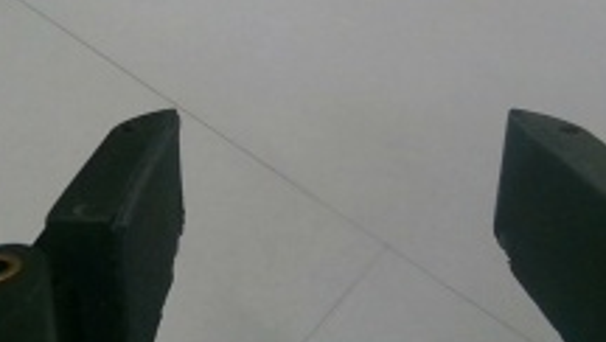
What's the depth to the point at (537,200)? 0.092 m
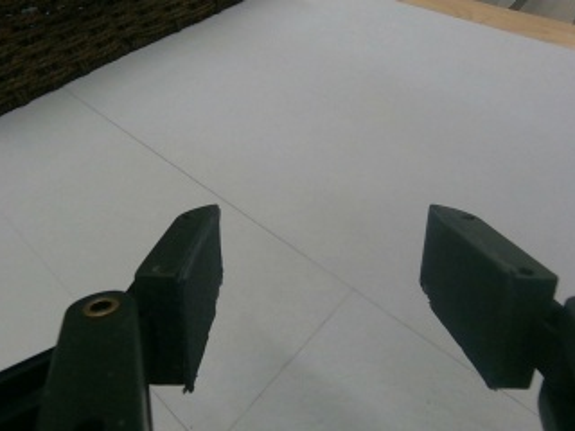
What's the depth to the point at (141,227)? 0.218 m
